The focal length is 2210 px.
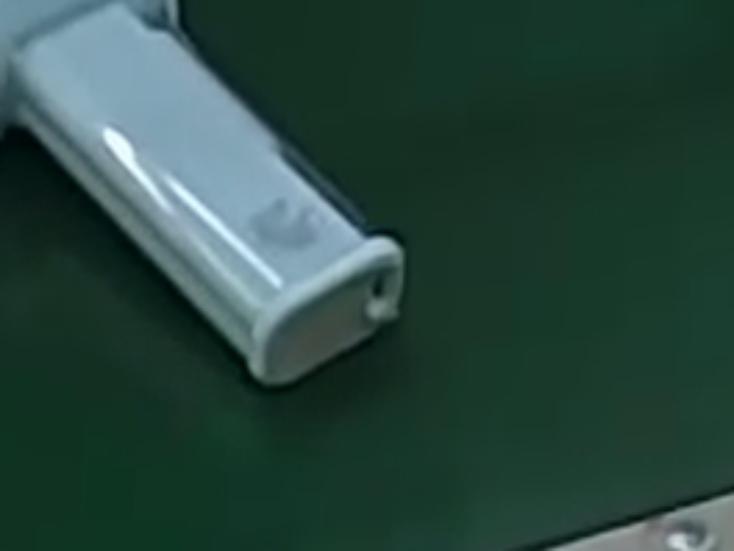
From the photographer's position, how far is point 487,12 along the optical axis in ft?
2.02

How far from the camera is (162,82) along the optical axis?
0.51 meters

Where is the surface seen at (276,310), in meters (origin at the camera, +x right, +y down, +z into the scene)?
(-0.020, 0.008, 0.482)

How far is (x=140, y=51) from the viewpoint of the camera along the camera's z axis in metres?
0.52

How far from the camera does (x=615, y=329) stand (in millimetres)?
590

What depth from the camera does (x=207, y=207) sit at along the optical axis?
0.49 meters

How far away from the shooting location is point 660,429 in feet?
1.92

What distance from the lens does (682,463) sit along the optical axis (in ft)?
1.91

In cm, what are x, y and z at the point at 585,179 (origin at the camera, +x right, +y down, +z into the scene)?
(5.7, -2.5, 59.8)

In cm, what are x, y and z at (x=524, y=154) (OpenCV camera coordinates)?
(4.1, -3.2, 60.2)

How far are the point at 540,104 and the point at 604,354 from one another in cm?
7.0

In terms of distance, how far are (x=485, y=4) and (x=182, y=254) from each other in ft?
0.52

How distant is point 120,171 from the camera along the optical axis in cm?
50.5

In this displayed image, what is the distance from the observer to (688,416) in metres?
0.58

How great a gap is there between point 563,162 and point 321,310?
0.436ft
